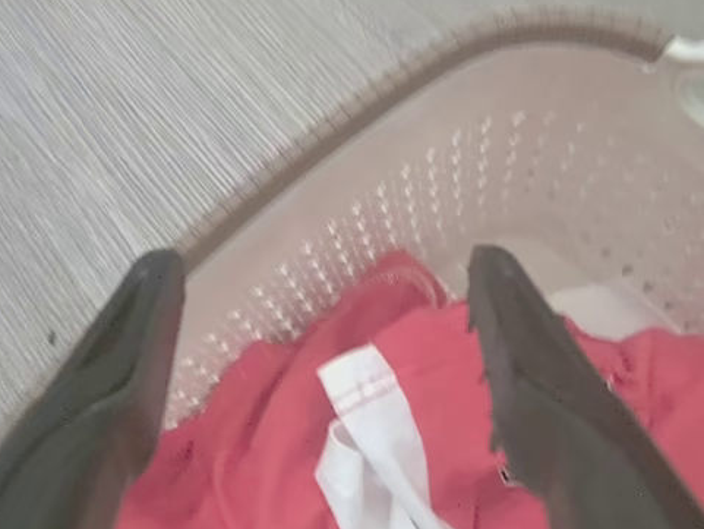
[request] distance point [473, 125] and point [458, 204]
Measure in millimetres. Just the number.
[reply] 55
[request] Say the depth of point [458, 204]. Measure in millimetres. Just the number.
[reply] 331
[request] Tell me if point [400, 504] is nearer to the camera than 140 mm.
[reply] no
